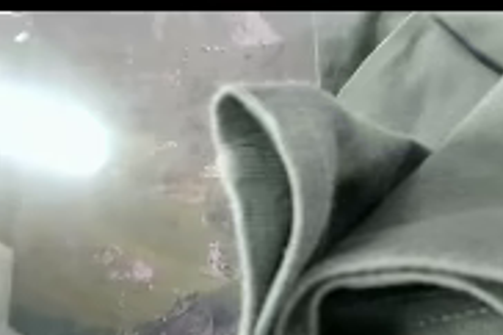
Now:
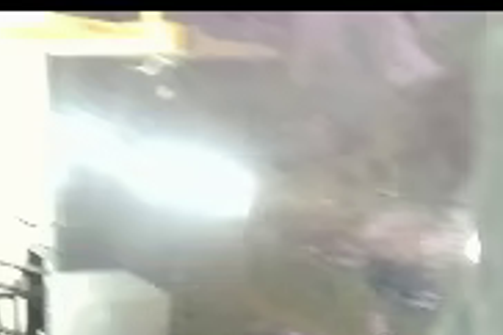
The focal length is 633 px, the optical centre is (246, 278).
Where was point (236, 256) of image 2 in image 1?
[85, 193]
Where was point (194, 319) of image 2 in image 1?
[43, 254]
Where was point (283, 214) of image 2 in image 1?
[130, 154]
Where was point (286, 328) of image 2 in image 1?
[131, 258]
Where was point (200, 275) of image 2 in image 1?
[49, 212]
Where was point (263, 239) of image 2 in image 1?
[112, 177]
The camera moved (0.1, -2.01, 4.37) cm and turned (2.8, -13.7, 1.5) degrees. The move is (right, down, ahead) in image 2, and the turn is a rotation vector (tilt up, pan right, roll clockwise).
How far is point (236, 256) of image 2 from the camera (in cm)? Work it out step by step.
Match in image 1: (85, 193)
Lens distortion: small
With the camera's turn undone = (85, 193) rotated by (-2.8, 13.7, -1.5) degrees = (238, 229)
Parallax in y = 229 − 256 = -27 px
Pixels from centre = 229 − 278 = -49 px
Depth = (focal length × move down − pixels from centre × move ahead) ÷ parallax = (633 × (-2.01) − (-49) × 4.37) ÷ (-27) = (-1272.33 − (-214.13)) ÷ (-27) = -1058.2 ÷ (-27) = 39.2 cm
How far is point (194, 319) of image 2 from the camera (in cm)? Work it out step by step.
Match in image 1: (43, 254)
Lens distortion: small
With the camera's turn undone = (43, 254) rotated by (-2.8, 13.7, -1.5) degrees = (201, 289)
Parallax in y = 289 − 319 = -30 px
Pixels from centre = 289 − 278 = 11 px
Depth = (focal length × move down − pixels from centre × move ahead) ÷ parallax = (633 × (-2.01) − 11 × 4.37) ÷ (-30) = (-1272.33 − 48.07) ÷ (-30) = -1320.4 ÷ (-30) = 44.0 cm
